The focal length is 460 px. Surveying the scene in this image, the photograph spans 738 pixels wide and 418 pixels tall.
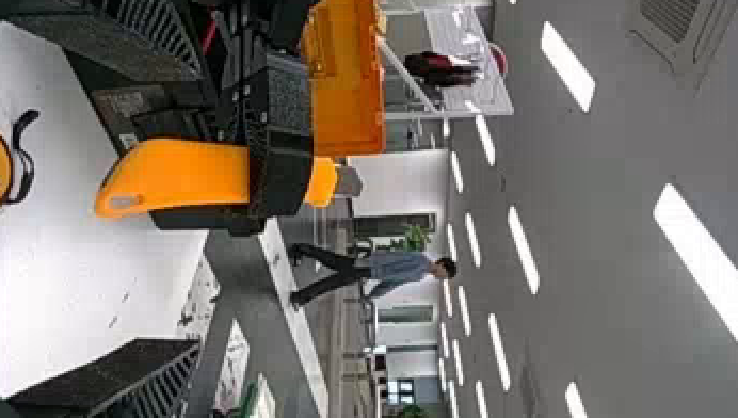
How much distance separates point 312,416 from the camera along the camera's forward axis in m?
5.561

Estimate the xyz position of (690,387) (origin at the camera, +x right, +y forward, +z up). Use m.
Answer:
(1.869, 2.681, -1.038)

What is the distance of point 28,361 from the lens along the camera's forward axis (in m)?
0.400

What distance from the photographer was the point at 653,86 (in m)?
2.909

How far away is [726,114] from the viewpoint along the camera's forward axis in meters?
2.287

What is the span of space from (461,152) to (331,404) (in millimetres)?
5947

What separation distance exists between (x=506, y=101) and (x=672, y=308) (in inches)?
89.16

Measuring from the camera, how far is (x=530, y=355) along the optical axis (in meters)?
5.946

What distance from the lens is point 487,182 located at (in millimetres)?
7861

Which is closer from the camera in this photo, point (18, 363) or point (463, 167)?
point (18, 363)

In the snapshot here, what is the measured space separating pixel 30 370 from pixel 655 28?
3.398 metres

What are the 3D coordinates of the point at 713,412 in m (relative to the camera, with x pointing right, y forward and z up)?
(1.863, 2.493, -1.103)

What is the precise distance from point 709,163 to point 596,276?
1.683 metres

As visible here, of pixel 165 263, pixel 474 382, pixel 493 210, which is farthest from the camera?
pixel 474 382

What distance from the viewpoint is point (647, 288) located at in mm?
3111

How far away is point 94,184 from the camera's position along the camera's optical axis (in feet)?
1.665

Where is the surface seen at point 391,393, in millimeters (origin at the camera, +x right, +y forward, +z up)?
(606, 12539, -4999)

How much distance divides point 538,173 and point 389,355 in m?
8.602

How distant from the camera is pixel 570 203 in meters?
4.386

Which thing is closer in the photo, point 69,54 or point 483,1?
point 69,54

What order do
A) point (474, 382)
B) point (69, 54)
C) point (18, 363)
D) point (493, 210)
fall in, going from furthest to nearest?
point (474, 382)
point (493, 210)
point (69, 54)
point (18, 363)

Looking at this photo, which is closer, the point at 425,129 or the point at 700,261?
the point at 700,261

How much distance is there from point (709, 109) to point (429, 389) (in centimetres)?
1139.3
